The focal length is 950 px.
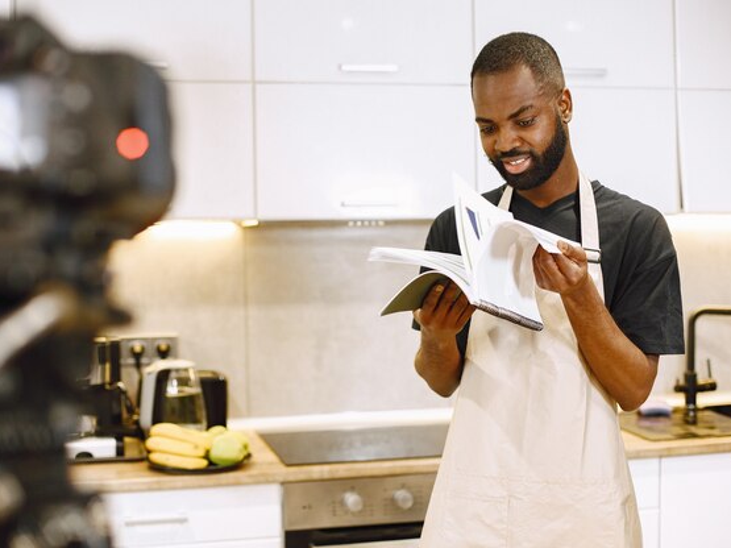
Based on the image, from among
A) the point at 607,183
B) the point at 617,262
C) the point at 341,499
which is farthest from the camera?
the point at 607,183

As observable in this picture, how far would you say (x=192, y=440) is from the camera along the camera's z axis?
2.19m

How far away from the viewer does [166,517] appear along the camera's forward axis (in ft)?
7.04

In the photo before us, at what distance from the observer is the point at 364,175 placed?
252cm

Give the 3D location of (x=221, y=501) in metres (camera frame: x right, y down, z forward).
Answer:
(-0.33, 0.52, 2.18)

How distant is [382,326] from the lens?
9.47 feet

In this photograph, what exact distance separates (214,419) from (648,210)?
1369mm

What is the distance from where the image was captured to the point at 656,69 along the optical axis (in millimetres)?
2667

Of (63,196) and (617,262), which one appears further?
(617,262)

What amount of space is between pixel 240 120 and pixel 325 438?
879 millimetres

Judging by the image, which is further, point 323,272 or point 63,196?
point 323,272

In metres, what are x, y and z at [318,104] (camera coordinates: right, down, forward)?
(-0.12, -0.44, 2.49)

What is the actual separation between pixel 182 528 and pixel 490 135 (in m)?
1.20

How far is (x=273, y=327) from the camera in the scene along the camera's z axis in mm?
2812

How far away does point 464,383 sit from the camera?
160 centimetres

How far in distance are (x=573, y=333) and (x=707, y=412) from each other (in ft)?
4.84

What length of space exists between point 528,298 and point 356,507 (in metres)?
0.91

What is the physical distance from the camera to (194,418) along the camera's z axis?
2.43 m

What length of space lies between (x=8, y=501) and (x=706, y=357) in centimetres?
300

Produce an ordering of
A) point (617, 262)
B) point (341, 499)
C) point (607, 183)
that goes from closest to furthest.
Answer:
point (617, 262)
point (341, 499)
point (607, 183)

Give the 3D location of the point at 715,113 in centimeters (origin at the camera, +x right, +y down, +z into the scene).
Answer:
(99, -45, 270)

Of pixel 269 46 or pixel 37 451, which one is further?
pixel 269 46

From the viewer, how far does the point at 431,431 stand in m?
2.62
